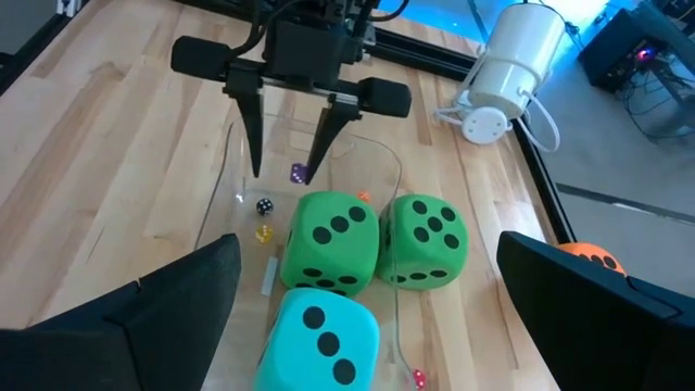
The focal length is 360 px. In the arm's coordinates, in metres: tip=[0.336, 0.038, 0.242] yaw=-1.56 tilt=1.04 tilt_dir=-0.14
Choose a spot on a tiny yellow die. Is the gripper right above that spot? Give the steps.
Tiny yellow die: at (264, 232)
Going straight down, the gripper lands at: (299, 373)
Offset right in the image ≈ -0.039 m
Offset up in the image ≈ 0.151 m
Image right, in the arm's axes = (cos(yaw), sin(yaw)) = (cos(-1.56), sin(-1.56)) = (0.011, -1.000)
Image up, in the arm's axes = (-sin(yaw), cos(yaw)) = (1.000, 0.011)
Move = offset right · image right + offset up · image up = -0.039 · (0.011, -1.000) + 0.151 · (1.000, 0.011) = (0.151, 0.041) m
Goal = tip + move = (0.336, 0.038) + (0.151, 0.041) = (0.487, 0.079) m
Length of the move = √(0.151² + 0.041²) = 0.156 m
Lined up (within 0.02 m)? 0.156 ≥ 0.02, so no
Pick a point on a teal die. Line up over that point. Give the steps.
Teal die: at (321, 349)
Going straight down, the gripper lands at: (299, 373)
Offset right in the image ≈ 0.015 m
Offset up in the image ≈ 0.017 m
Image right, in the arm's axes = (cos(yaw), sin(yaw)) = (cos(-1.56), sin(-1.56)) = (0.011, -1.000)
Image up, in the arm's axes = (-sin(yaw), cos(yaw)) = (1.000, 0.011)
Move = offset right · image right + offset up · image up = 0.015 · (0.011, -1.000) + 0.017 · (1.000, 0.011) = (0.017, -0.015) m
Goal = tip + move = (0.336, 0.038) + (0.017, -0.015) = (0.353, 0.023) m
Length of the move = √(0.017² + (-0.015)²) = 0.023 m
Already lined up (within 0.02 m)? 0.023 ≥ 0.02, so no
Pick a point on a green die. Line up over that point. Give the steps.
Green die: at (331, 251)
Going straight down, the gripper lands at: (299, 373)
Offset right in the image ≈ 0.020 m
Offset up in the image ≈ 0.096 m
Image right, in the arm's axes = (cos(yaw), sin(yaw)) = (cos(-1.56), sin(-1.56)) = (0.011, -1.000)
Image up, in the arm's axes = (-sin(yaw), cos(yaw)) = (1.000, 0.011)
Move = offset right · image right + offset up · image up = 0.020 · (0.011, -1.000) + 0.096 · (1.000, 0.011) = (0.096, -0.019) m
Goal = tip + move = (0.336, 0.038) + (0.096, -0.019) = (0.432, 0.019) m
Length of the move = √(0.096² + (-0.019)²) = 0.098 m
Already lined up (within 0.02 m)? 0.098 ≥ 0.02, so no
